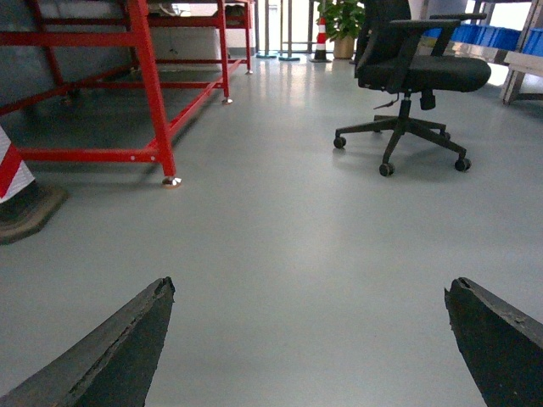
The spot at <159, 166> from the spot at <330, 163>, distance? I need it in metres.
0.82

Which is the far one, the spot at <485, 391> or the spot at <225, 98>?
spot at <225, 98>

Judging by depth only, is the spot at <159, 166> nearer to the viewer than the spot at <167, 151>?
No

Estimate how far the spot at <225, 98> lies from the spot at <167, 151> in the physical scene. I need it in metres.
1.50

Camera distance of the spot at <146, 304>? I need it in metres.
0.09

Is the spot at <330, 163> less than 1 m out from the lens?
No

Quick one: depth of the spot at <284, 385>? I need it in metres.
0.69

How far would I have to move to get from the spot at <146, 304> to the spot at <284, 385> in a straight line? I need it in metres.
0.68

